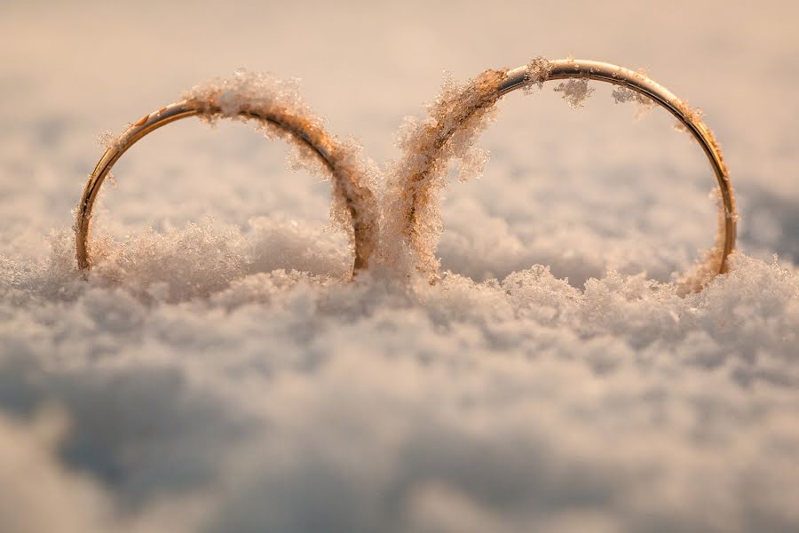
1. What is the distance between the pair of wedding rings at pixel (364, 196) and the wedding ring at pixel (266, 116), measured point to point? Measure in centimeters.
Best guess: 0.8 centimeters.
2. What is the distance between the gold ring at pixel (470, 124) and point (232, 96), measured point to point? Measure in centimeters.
Best guess: 1.5 centimeters.
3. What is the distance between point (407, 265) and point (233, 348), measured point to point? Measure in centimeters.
Best guess: 1.4 centimeters.
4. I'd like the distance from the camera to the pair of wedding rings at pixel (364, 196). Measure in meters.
Roughly 0.073 meters.
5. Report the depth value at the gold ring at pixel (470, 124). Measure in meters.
It's roughly 0.074 meters from the lens.
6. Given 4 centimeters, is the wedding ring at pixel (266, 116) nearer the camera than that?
no
